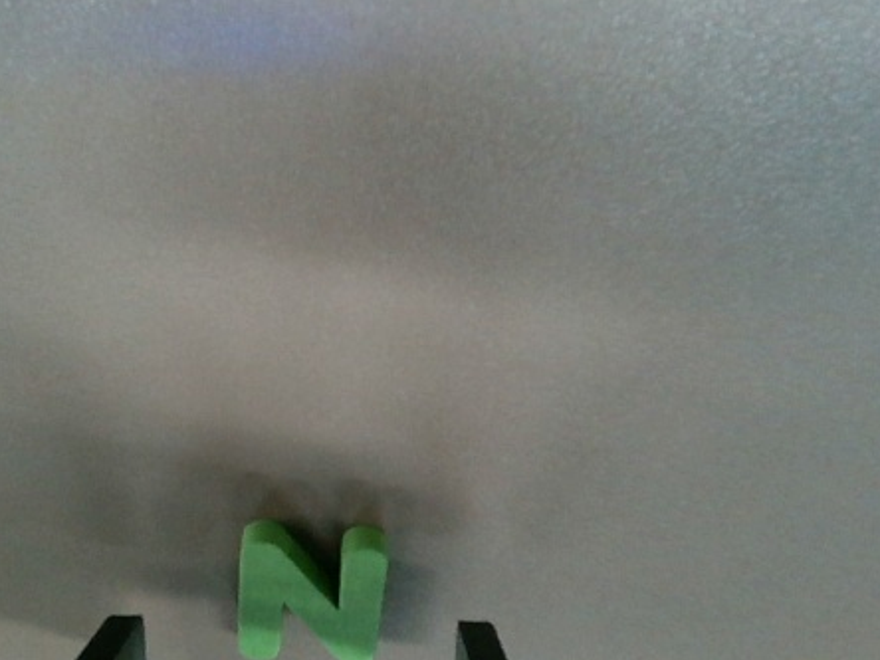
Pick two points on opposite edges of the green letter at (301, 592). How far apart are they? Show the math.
Real span: about 2.9 cm
Edge pixels: (238, 589), (381, 597)
Span in pixels = sqrt((381 - 238)^2 + (597 - 589)^2) = 143 px
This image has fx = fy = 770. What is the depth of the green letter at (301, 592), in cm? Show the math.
Depth = focal length * real span / span in pixels = 770 * 2.9 / 143 = 15.6 cm
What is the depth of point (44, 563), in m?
0.162
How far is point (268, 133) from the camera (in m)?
0.125
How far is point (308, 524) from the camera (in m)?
0.159
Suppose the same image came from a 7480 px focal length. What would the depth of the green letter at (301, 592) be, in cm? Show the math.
Depth = focal length * real span / span in pixels = 7480 * 2.9 / 143 = 151.7 cm
